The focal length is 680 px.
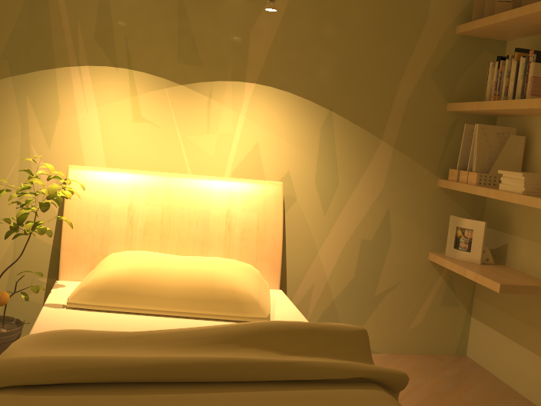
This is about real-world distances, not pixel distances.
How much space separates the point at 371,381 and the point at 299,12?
6.54ft

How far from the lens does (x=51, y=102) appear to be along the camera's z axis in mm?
3208

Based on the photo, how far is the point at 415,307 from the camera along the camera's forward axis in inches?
145

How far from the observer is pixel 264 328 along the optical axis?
2.22 m

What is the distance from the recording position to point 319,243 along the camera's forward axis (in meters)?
3.53

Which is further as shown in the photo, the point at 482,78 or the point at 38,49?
the point at 482,78

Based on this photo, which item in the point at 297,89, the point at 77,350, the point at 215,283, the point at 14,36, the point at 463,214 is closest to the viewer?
the point at 77,350

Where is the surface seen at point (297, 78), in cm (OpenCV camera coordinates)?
(13, -62, 341)

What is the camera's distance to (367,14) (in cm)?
344

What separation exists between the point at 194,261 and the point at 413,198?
131cm

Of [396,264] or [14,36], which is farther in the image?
[396,264]

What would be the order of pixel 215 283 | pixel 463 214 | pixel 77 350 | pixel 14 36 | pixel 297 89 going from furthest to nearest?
pixel 463 214, pixel 297 89, pixel 14 36, pixel 215 283, pixel 77 350

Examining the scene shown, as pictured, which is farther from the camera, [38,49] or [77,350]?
[38,49]

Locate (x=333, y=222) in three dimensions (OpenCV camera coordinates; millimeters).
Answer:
(331, 102, 3534)

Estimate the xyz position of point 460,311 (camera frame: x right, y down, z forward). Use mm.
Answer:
(1057, 600, 3733)

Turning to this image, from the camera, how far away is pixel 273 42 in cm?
337

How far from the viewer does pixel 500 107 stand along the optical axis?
3035 millimetres

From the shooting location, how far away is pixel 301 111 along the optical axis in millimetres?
3433

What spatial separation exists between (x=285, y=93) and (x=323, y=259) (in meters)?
0.87

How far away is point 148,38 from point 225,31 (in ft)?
1.20

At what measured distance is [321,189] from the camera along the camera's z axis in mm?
3499

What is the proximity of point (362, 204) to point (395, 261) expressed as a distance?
366mm

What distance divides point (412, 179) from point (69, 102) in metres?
1.76
